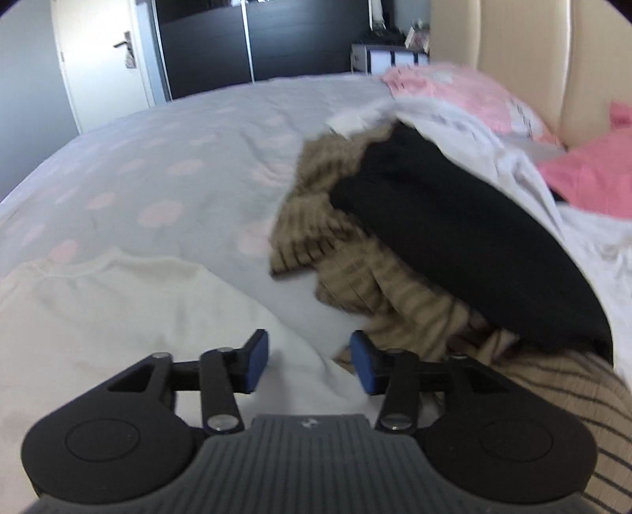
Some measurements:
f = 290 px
**What is the distance between the camera and the brown striped garment near <335, 254>? Use a full sentence.**
The brown striped garment near <335, 254> appears at a camera distance of 248 millimeters.

**Work out how far the headboard near <513, 60> is from the camera's viewpoint. Use a full sentence.**
Along the camera's viewing axis, the headboard near <513, 60> is 602 millimeters out.

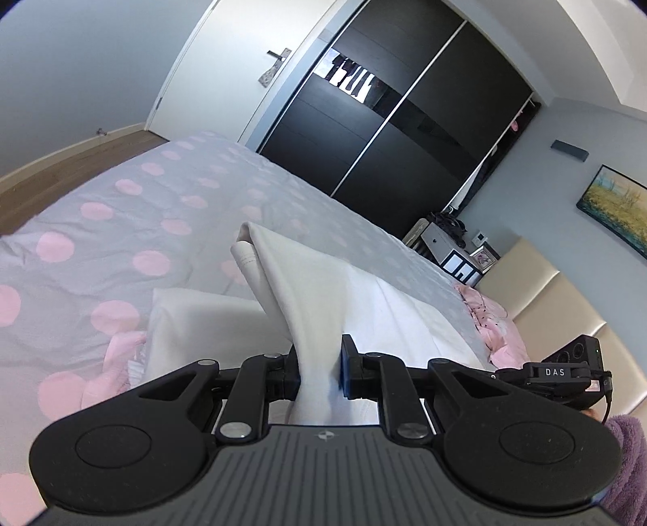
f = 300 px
**What is the distance between the camera and the point at <531, 150>? Use a full sentence.**
The point at <531, 150> appears at a camera distance of 2082 millimeters.

**Work out how far the pink garment near <493, 323> is from the camera's viewpoint. Use a full sentence.**
Along the camera's viewing axis, the pink garment near <493, 323> is 1361 millimeters out.

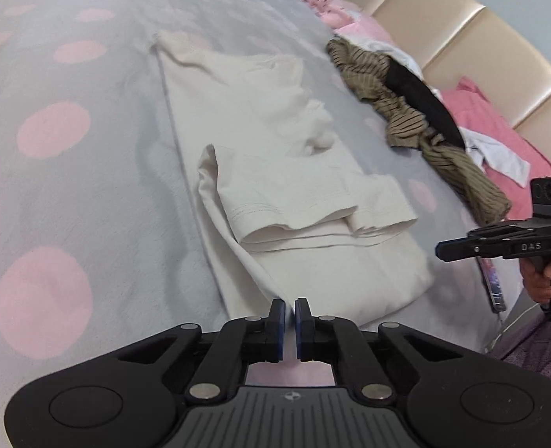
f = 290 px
**What is the distance between the camera and the point at <441, 164>? Use a full sentence.**
The point at <441, 164> appears at a camera distance of 542 millimeters.

**Work out how far the point at <51, 242> is from the camera's viewpoint. Use a full sentence.**
Along the camera's viewing axis, the point at <51, 242> is 156 millimeters out.

